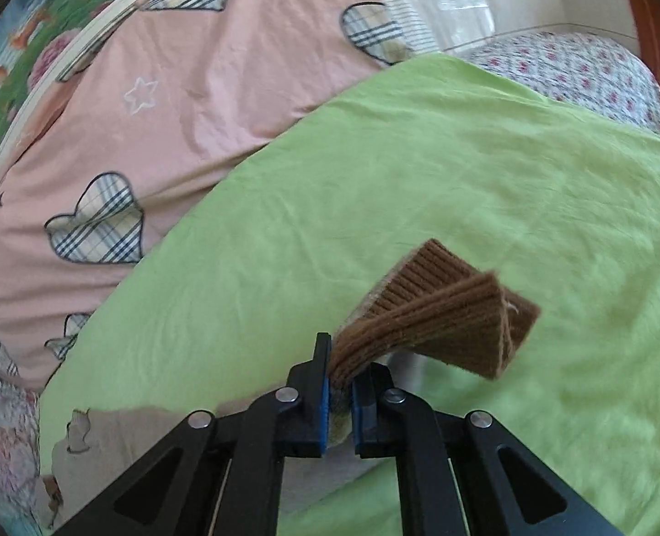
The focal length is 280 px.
### I want to know how far point [190, 427] is from the camera.
(A) 64 mm (B) 107 mm (C) 304 mm (D) 181 mm
A

### Which is nearer in depth, point [250, 125] or the green sheet @ [431, 187]?
(A) point [250, 125] (B) the green sheet @ [431, 187]
B

### How far is the green sheet @ [431, 187] away from point [299, 104]?
(A) 384 mm (B) 240 mm
B

